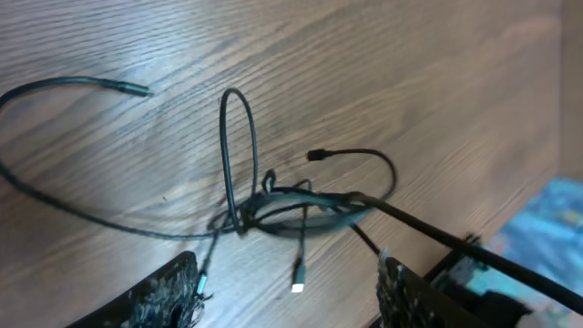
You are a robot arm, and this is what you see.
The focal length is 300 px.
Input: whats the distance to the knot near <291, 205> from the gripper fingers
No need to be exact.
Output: about 11 inches
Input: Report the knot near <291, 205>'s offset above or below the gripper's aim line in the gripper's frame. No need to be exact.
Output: 6 inches down
